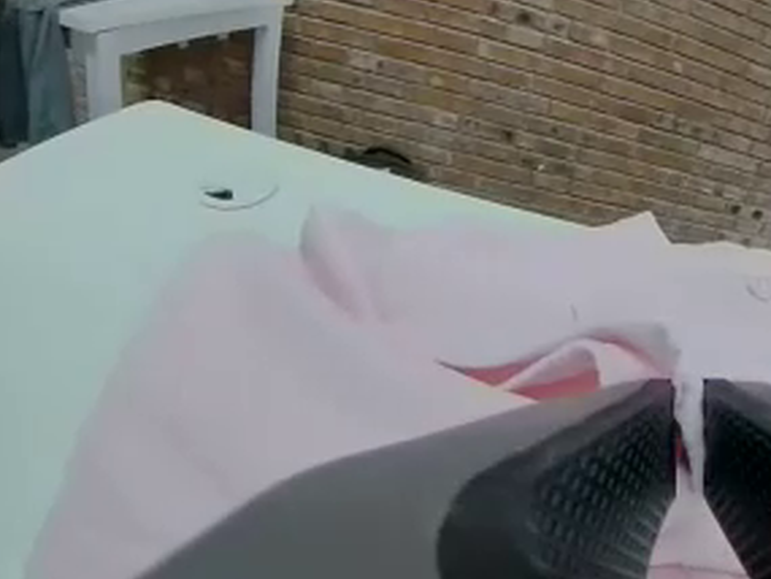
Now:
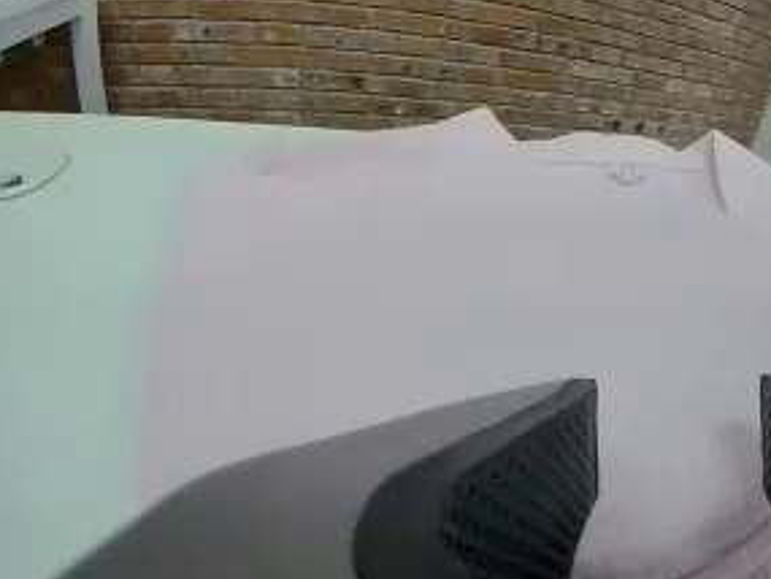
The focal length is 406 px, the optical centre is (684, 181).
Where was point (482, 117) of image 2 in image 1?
[646, 221]
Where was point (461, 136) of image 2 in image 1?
[628, 237]
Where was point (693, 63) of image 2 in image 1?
out of view
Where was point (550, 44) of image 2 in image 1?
[685, 127]
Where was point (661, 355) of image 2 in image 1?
out of view
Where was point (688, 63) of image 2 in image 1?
out of view
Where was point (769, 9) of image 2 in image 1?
out of view
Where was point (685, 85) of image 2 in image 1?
out of view
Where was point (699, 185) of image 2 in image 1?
out of view
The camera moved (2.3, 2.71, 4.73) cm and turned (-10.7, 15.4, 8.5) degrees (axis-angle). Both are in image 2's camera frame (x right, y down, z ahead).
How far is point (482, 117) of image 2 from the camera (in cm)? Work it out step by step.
Same point in image 1: (646, 221)
Lens distortion: too large to triangulate
Depth ≈ 26.3 cm
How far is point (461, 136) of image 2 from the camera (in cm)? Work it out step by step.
Same point in image 1: (628, 237)
Lens distortion: too large to triangulate
Depth ≈ 23.8 cm
